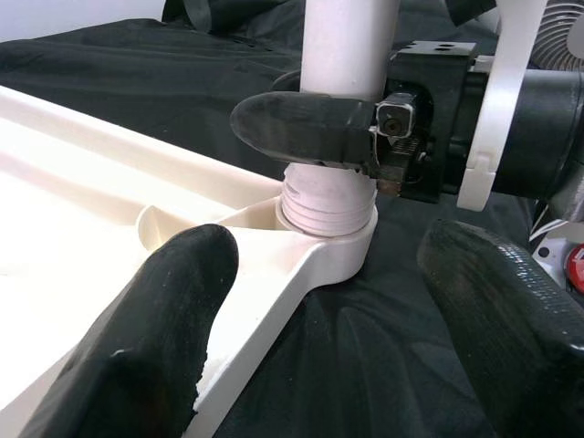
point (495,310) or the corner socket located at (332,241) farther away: the corner socket located at (332,241)
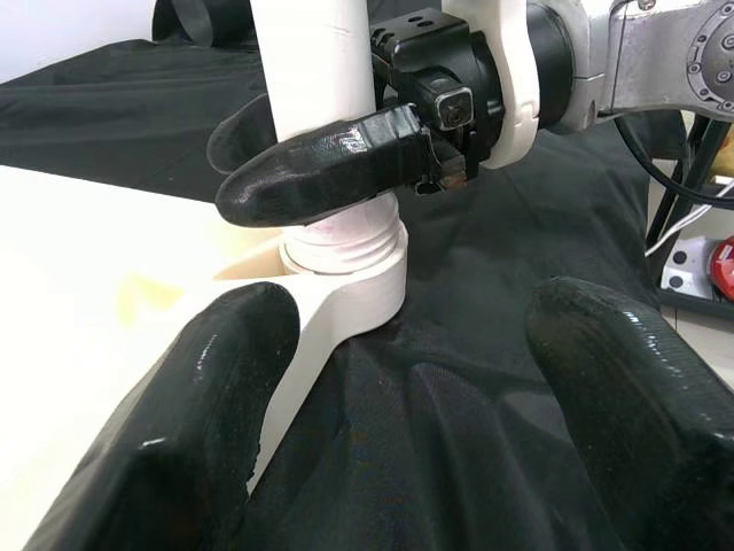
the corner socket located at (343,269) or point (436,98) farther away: the corner socket located at (343,269)
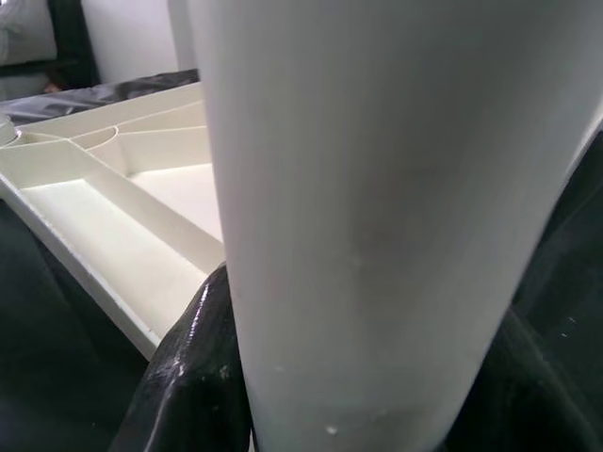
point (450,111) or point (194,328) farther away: point (194,328)
